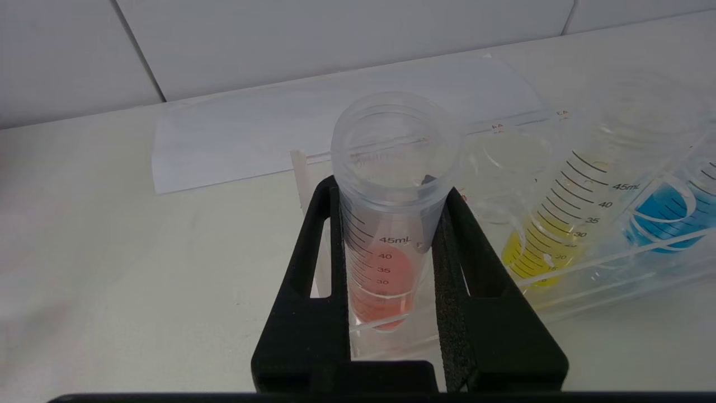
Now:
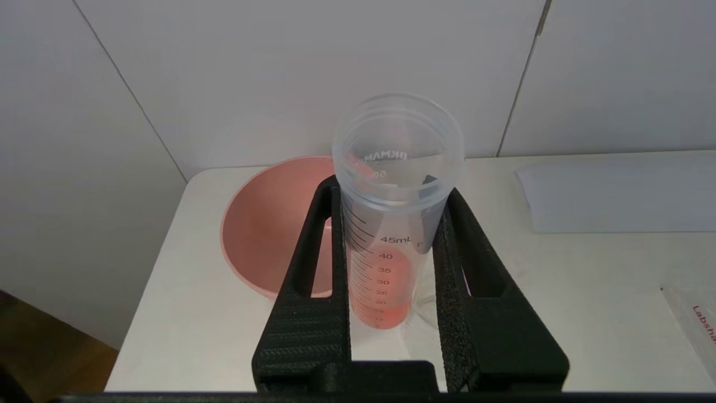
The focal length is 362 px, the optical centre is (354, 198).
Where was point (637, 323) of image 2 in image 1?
[260, 299]
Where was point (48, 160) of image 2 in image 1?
out of view
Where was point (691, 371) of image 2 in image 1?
hidden
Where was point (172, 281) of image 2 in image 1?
out of view
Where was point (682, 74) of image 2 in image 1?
out of view
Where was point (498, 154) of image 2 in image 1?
[164, 100]
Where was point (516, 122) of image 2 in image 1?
[147, 45]
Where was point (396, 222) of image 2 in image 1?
moved
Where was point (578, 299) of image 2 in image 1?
[184, 280]
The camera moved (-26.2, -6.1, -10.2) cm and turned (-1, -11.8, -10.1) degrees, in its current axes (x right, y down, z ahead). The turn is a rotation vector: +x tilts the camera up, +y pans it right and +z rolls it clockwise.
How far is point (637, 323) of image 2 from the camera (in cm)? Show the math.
Match in image 1: (260, 299)
Lens distortion: small
Corrected for the turn = (260, 299) rotated by (1, 11.8, 10.1) degrees = (322, 278)
Parallax in x = 322 - 637 = -315 px
Pixels from centre = 322 - 354 = -32 px
Depth = (focal length * move right - pixels from centre * move ahead) / parallax = (362 * (-26.2) - (-32) * (-10.2)) / (-315) = (-9484.4 - 326.4) / (-315) = -9810.8 / (-315) = 31.1 cm
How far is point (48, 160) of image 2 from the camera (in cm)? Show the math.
Match in image 1: out of view, so can't triangulate
Estimated depth ~ 42.2 cm
